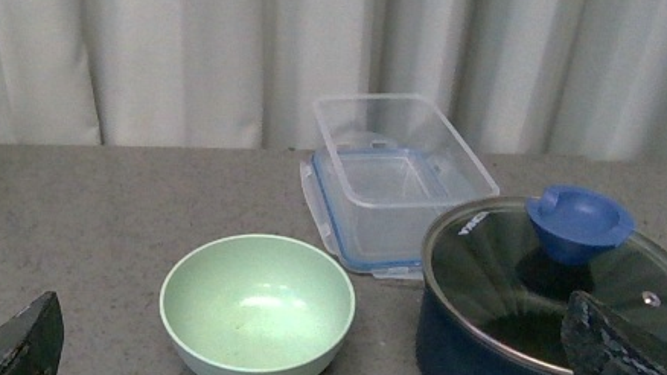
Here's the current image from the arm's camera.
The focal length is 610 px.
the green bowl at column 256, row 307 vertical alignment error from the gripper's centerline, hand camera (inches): 10.4 down
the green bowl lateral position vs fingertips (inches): 0.2 to the left
